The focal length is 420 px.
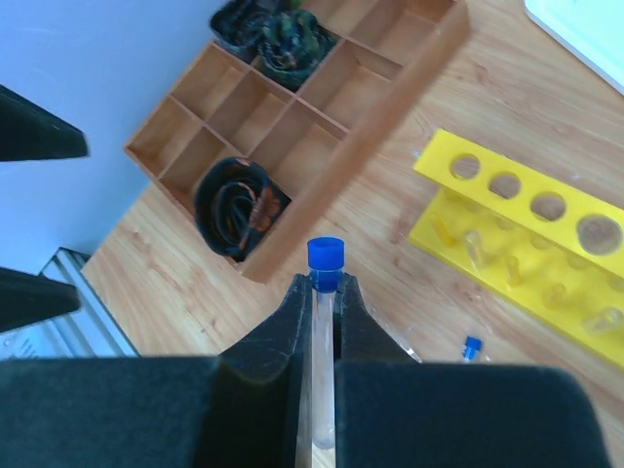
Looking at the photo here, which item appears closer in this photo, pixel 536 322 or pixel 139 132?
pixel 536 322

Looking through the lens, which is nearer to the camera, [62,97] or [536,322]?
[536,322]

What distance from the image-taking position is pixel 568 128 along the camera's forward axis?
0.359 m

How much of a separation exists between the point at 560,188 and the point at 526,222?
0.031 m

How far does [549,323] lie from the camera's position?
1.022 ft

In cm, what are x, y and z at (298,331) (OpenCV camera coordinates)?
(-0.3, 2.2, 9.4)

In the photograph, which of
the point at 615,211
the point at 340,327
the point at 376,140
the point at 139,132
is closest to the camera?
the point at 340,327

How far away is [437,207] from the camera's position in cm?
37.7

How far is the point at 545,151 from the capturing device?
36.2 cm

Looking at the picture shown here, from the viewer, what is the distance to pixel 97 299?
547mm

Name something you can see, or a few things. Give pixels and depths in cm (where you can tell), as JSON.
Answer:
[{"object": "blue cap", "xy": [327, 253], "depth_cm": 13.8}, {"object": "blue-capped tube", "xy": [323, 390]}, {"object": "yellow rack", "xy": [580, 263]}]

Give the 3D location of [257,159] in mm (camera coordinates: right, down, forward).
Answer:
(-57, -80, 457)

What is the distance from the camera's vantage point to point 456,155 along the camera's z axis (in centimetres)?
30.2

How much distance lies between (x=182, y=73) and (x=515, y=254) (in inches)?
17.41

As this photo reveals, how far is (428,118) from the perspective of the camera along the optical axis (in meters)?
0.423

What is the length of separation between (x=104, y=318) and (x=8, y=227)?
0.165m

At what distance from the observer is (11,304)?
14.9 cm

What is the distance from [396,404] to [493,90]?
438mm
